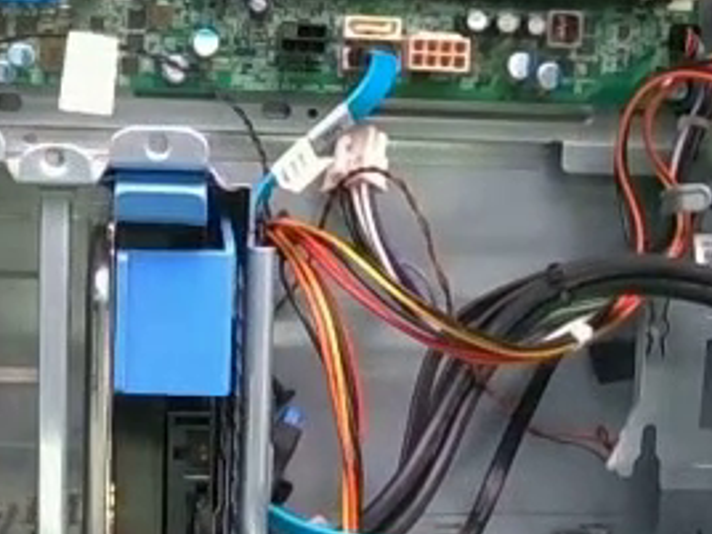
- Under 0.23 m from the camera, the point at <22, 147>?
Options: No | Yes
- Yes
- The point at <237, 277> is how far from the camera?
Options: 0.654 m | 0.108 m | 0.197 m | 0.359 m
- 0.197 m
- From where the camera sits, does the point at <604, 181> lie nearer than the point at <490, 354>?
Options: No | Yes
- No
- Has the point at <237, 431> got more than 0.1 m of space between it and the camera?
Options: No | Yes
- Yes
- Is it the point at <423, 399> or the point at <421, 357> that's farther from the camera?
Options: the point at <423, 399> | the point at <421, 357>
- the point at <421, 357>
